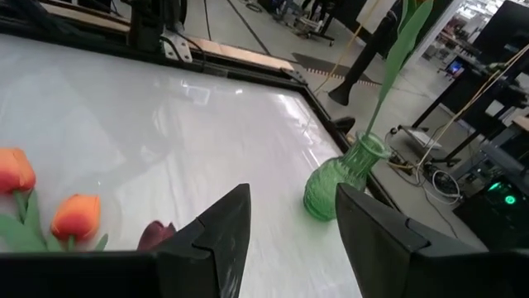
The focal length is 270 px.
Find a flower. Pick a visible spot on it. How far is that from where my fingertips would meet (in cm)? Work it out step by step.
Where the fingertips would meet: pixel (294, 196), depth ≈ 10.9 cm
Flower: pixel (76, 219), depth ≈ 22.7 cm
Ahead = object depth - fingertip depth = 22.7 - 10.9 = 11.8 cm
Right of the fingertips ≈ -17.6 cm
Down from the fingertips ≈ 4.1 cm
Distance = sqrt(ahead^2 + right^2 + down^2) = sqrt(11.8^2 + (-17.6)^2 + 4.1^2) = 21.6 cm
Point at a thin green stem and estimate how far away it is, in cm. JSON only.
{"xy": [17, 194], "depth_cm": 23.9}
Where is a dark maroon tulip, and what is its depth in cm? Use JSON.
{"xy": [157, 233], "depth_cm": 24.0}
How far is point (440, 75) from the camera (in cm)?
517.7
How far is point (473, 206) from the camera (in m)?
2.336
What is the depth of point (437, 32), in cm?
482.7
